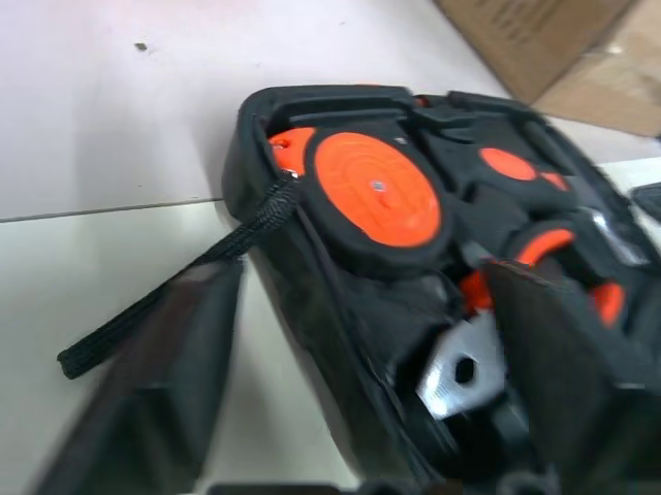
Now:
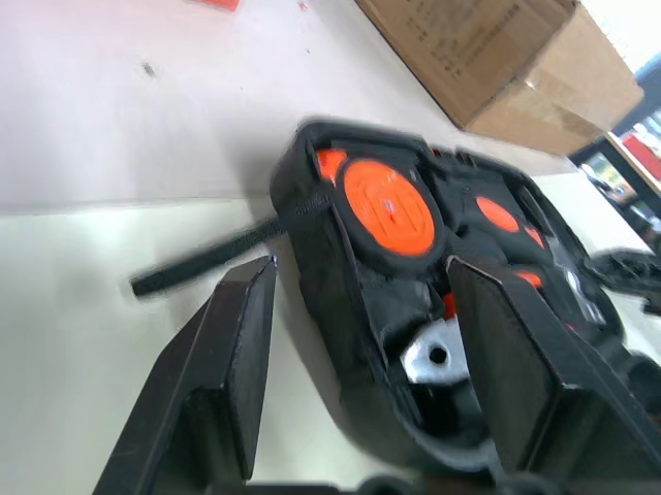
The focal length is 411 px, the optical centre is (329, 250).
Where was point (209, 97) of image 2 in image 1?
[213, 77]
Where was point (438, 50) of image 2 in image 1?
[500, 16]
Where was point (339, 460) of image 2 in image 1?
out of view
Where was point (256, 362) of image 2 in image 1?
on the gripper
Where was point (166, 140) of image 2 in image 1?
[153, 130]
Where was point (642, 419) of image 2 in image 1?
on the gripper
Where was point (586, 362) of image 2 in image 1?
on the gripper
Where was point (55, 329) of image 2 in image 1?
out of view
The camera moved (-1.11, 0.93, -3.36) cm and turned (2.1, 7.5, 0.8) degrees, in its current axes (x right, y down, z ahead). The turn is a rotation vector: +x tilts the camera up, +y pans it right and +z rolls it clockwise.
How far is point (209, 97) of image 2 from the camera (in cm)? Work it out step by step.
In image 1: (213, 77)
Lens distortion: small
With the camera's turn undone = (213, 77) rotated by (-2.1, -7.5, -0.8) degrees = (152, 89)
Shift in x = 152 − 209 = -57 px
Pixels from centre = 152 − 329 = -177 px
Depth = (focal length × move right − pixels from centre × move ahead) ÷ shift = (411 × (-1.11) − (-177) × (-3.36)) ÷ (-57) = (-456.21 − 594.72) ÷ (-57) = -1050.93 ÷ (-57) = 18.4 cm
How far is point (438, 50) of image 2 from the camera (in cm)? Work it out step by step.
In image 1: (500, 16)
Lens distortion: small
With the camera's turn undone = (500, 16) rotated by (-2.1, -7.5, -0.8) degrees = (434, 43)
Shift in y = 43 − 50 = -7 px, too small to triangulate
Depth by eye ≈ 41.5 cm
